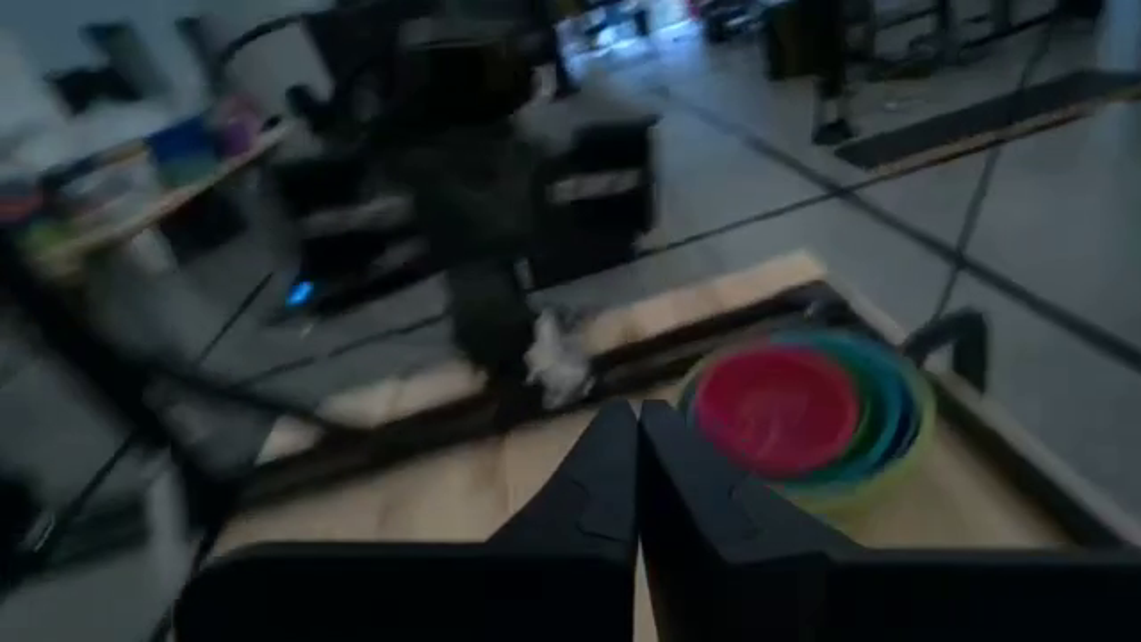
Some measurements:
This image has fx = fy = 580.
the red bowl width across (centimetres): 11.5
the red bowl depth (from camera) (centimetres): 45.5
